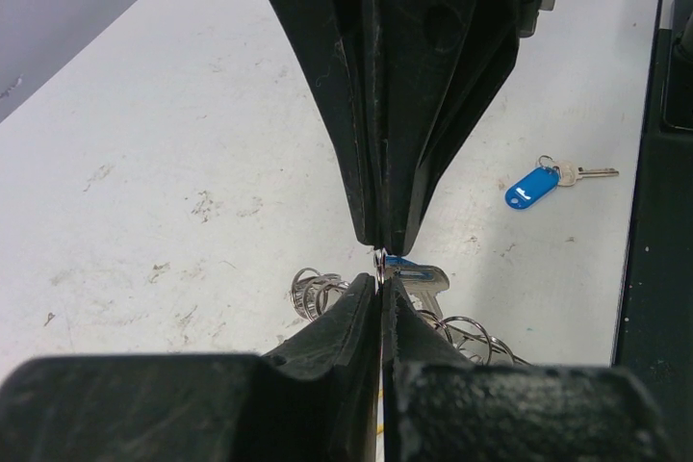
Question: From the tips of the fingers, how far is it to the blue tag at (540, 182)?
Answer: About 22.8 centimeters.

